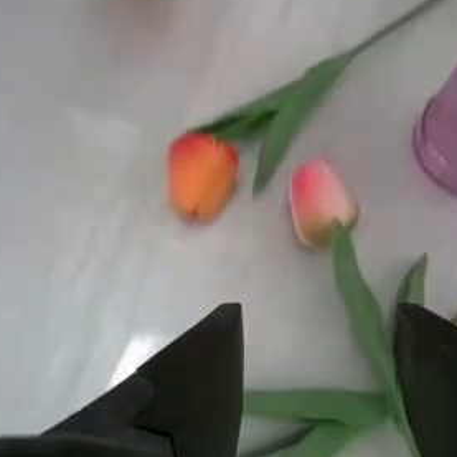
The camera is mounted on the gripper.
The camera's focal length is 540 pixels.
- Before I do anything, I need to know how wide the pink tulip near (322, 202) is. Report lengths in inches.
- About 1.2 inches.
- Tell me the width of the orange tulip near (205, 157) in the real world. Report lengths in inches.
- About 1.4 inches.
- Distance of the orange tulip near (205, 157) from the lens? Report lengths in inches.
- About 10.6 inches.
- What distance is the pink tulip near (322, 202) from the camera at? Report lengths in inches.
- About 10.3 inches.
